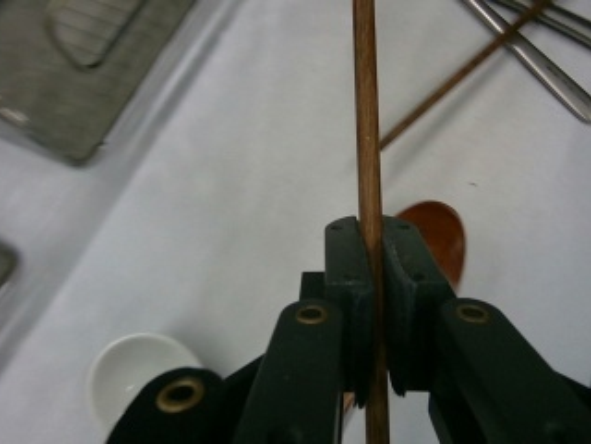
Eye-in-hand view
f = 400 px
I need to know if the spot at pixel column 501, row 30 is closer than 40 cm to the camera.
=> yes
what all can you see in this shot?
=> A dark gripper holding a thin wooden stick, another thin brown stick, a reddish-brown wooden spoon, metal utensils, a small white bowl and a grey tray-like object, all on a white surface.
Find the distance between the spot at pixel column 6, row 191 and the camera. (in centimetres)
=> 20.6
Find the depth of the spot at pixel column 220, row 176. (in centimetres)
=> 19.9
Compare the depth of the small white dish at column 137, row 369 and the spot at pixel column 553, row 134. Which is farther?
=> spot at pixel column 553, row 134
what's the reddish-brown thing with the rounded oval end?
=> It looks like a wooden spoon, partly hidden behind the gripper.
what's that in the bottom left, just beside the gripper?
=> It's a small round white bowl or cup, partly covered by the gripper.
